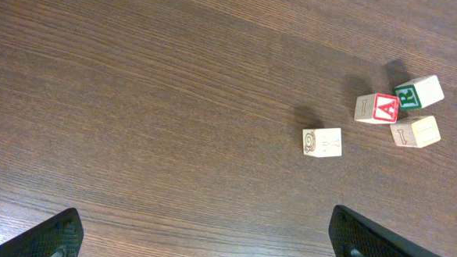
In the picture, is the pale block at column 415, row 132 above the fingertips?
Yes.
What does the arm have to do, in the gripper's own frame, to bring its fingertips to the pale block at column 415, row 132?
Right: 0.238 m, down: 0.055 m and forward: 0.187 m.
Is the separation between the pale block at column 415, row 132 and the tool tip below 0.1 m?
No.
